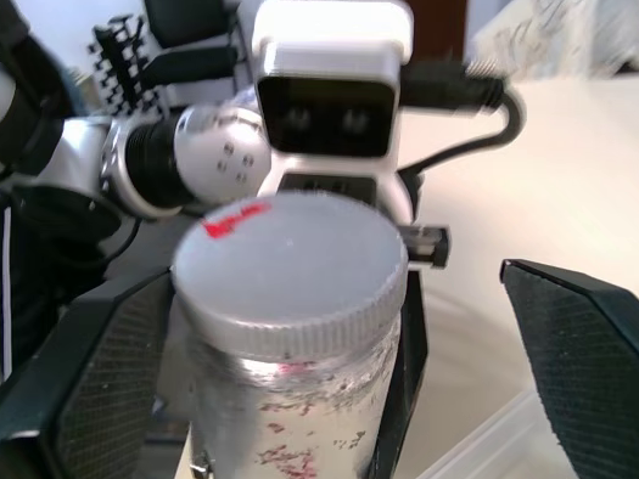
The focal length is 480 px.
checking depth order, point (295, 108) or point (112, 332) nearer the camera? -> point (112, 332)
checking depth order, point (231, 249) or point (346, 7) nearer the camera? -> point (231, 249)
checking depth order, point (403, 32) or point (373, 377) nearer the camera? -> point (373, 377)
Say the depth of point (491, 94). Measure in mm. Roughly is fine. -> roughly 163 mm
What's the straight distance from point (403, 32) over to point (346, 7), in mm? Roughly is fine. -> roughly 18 mm
